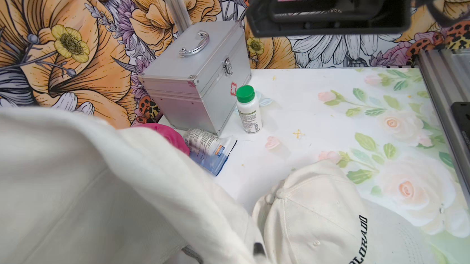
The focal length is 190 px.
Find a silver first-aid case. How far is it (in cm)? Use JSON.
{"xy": [193, 78], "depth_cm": 37.1}
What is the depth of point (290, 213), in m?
0.245
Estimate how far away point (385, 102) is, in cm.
45.6
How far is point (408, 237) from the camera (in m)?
0.293
